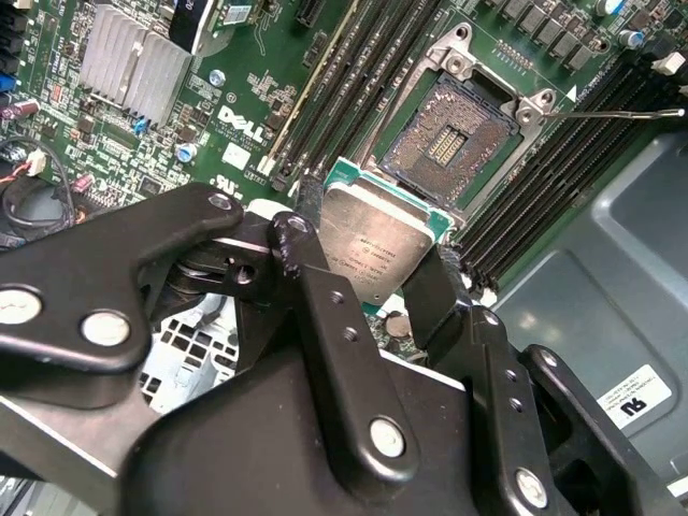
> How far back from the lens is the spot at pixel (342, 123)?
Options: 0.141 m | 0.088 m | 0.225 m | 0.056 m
0.225 m
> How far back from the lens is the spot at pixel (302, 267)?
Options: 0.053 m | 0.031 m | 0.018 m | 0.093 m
0.093 m
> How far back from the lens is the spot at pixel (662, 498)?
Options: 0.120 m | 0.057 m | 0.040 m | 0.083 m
0.083 m
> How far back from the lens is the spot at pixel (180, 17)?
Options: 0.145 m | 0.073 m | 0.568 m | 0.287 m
0.145 m
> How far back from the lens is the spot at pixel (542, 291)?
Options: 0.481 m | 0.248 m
0.248 m
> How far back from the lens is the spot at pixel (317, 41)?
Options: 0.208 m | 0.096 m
0.208 m
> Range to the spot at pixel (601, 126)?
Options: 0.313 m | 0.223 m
0.223 m
